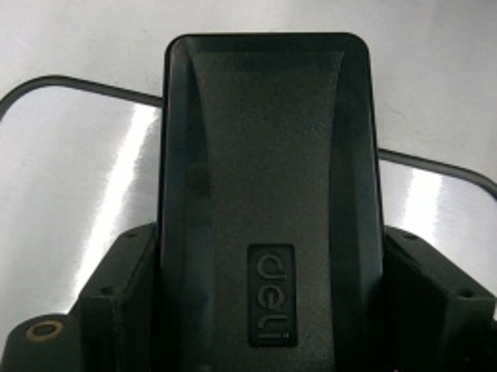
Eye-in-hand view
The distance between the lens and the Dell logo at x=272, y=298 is 7.9 cm.
